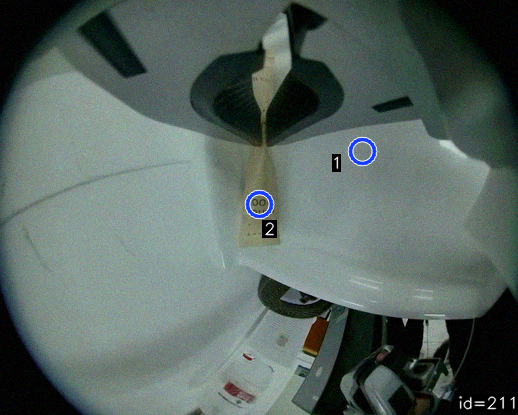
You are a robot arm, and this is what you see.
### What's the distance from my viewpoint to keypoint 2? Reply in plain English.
Its depth is about 12.3 centimetres.

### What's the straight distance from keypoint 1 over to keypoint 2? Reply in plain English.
I'd say 11.1 centimetres.

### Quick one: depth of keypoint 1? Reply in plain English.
Depth: 8.5 centimetres.

